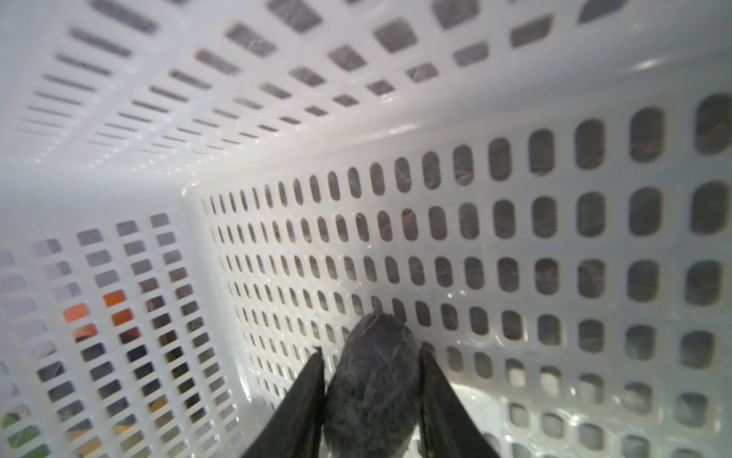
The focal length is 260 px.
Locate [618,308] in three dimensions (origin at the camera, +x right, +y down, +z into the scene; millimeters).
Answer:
(64, 21, 66)

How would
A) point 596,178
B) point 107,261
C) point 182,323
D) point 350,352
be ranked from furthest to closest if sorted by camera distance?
point 182,323
point 107,261
point 350,352
point 596,178

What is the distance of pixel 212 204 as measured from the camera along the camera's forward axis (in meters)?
0.144

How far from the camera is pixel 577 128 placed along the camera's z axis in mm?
61

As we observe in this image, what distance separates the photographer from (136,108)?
0.067 metres

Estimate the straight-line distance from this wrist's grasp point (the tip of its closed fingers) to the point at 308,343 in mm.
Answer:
51

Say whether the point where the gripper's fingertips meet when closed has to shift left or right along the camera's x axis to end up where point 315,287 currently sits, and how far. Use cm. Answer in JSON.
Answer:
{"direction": "left", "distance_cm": 2.4}

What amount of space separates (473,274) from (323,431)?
67 millimetres

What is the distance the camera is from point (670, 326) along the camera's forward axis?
6.3 centimetres

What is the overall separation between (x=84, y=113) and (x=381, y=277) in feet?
0.320

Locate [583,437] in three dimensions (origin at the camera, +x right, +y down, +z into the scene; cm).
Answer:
(6.8, 6.5, 8.2)

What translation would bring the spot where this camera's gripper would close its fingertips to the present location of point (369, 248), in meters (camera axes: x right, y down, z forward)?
(0.001, -0.040, 0.005)

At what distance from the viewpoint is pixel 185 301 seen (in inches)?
6.13

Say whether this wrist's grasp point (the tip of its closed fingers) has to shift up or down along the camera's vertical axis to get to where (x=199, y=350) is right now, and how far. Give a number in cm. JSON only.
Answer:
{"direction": "down", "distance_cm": 2.6}

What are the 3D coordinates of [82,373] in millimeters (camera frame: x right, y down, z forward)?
(-141, 71, 127)

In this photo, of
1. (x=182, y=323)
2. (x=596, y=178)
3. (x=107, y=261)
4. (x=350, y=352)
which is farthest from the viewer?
(x=182, y=323)

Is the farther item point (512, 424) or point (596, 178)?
point (512, 424)

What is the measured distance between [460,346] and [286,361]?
0.340 ft

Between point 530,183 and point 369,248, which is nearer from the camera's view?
point 530,183

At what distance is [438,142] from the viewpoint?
7.6 cm

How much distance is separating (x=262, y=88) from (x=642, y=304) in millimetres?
106

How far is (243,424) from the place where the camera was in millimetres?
182

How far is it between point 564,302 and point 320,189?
0.087m

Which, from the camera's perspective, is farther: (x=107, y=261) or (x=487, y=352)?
(x=107, y=261)

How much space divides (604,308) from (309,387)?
83 mm

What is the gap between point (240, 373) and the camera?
178 millimetres

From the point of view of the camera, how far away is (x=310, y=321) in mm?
128
